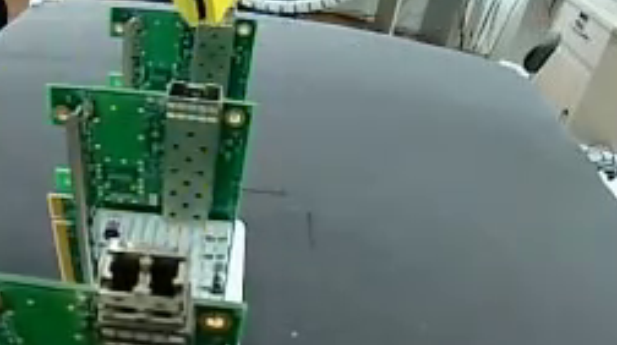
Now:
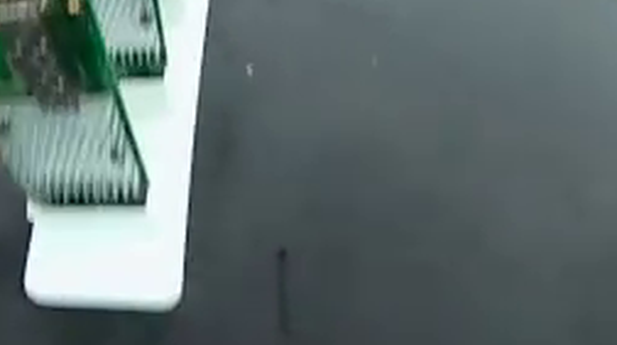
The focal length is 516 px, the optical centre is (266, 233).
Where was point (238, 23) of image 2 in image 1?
[275, 274]
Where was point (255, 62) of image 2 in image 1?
[292, 316]
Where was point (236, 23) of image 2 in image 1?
[272, 274]
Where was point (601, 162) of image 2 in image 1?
out of view
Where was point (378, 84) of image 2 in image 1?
out of view
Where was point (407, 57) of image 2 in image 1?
[453, 319]
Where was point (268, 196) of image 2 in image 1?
out of view
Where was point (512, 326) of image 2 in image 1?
out of view
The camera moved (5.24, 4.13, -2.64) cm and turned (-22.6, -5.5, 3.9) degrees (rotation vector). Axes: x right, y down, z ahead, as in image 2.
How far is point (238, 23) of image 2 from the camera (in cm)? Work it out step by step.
Same point in image 1: (275, 274)
Lens distortion: too large to triangulate
Depth by eye ≈ 31.9 cm
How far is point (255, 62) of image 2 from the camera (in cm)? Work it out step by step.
Same point in image 1: (292, 316)
Lens distortion: too large to triangulate
Depth by eye ≈ 30.5 cm
